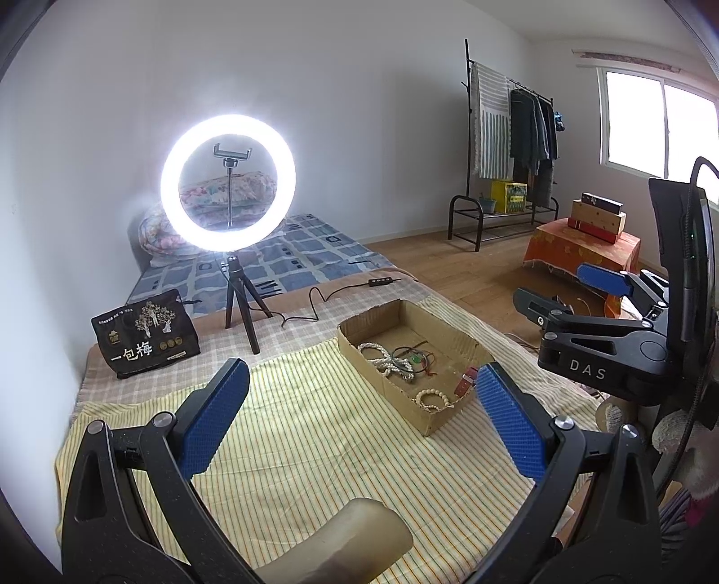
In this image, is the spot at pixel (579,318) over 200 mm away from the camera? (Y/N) N
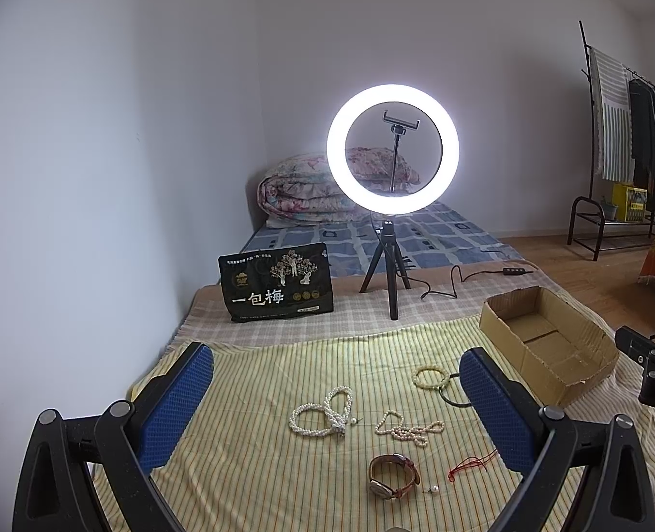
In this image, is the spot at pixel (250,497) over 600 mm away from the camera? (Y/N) N
